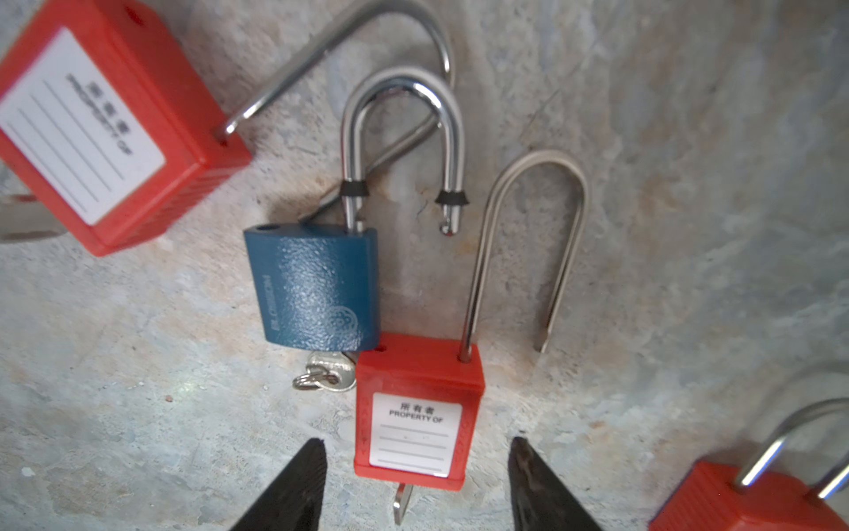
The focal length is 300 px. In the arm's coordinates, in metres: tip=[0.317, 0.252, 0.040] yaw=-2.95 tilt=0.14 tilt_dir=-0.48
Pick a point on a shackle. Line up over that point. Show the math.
Shackle: at (546, 155)
Going straight down, the gripper lands at: (407, 441)
Error right in the image ≈ 0.034 m
Error up in the image ≈ 0.083 m
Image right, in the arm's axes = (cos(yaw), sin(yaw)) = (cos(-2.95), sin(-2.95)) = (-0.982, -0.190)
Image up, in the arm's axes = (-sin(yaw), cos(yaw)) = (0.190, -0.982)
Move = error right × image right + error up × image up = 0.034 × (-0.982, -0.190) + 0.083 × (0.190, -0.982) = (-0.018, -0.088) m
Goal = tip + move = (0.317, 0.252) + (-0.018, -0.088) = (0.299, 0.164) m
Distance to move = √((-0.018)² + (-0.088)²) = 0.090 m
Lined up before moving (within 0.02 m)? 0.090 ≥ 0.02, so no
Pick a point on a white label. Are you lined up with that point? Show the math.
White label: at (69, 122)
Going straight down, the gripper lands at: (407, 441)
Error right in the image ≈ -0.075 m
Error up in the image ≈ 0.089 m
Image right, in the arm's axes = (cos(yaw), sin(yaw)) = (cos(-2.95), sin(-2.95)) = (-0.982, -0.190)
Image up, in the arm's axes = (-sin(yaw), cos(yaw)) = (0.190, -0.982)
Move = error right × image right + error up × image up = -0.075 × (-0.982, -0.190) + 0.089 × (0.190, -0.982) = (0.091, -0.073) m
Goal = tip + move = (0.317, 0.252) + (0.091, -0.073) = (0.408, 0.179) m
Distance to move = √(0.091² + (-0.073)²) = 0.117 m
Lined up (within 0.02 m)? 0.117 ≥ 0.02, so no
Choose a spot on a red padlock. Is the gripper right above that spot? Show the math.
Red padlock: at (717, 500)
Going straight down, the gripper lands at: (407, 441)
Error right in the image ≈ 0.112 m
Error up in the image ≈ -0.024 m
Image right, in the arm's axes = (cos(yaw), sin(yaw)) = (cos(-2.95), sin(-2.95)) = (-0.982, -0.190)
Image up, in the arm's axes = (-sin(yaw), cos(yaw)) = (0.190, -0.982)
Move = error right × image right + error up × image up = 0.112 × (-0.982, -0.190) + (-0.024) × (0.190, -0.982) = (-0.115, 0.002) m
Goal = tip + move = (0.317, 0.252) + (-0.115, 0.002) = (0.202, 0.254) m
Distance to move = √((-0.115)² + 0.002²) = 0.115 m
Lined up (within 0.02 m)? 0.115 ≥ 0.02, so no
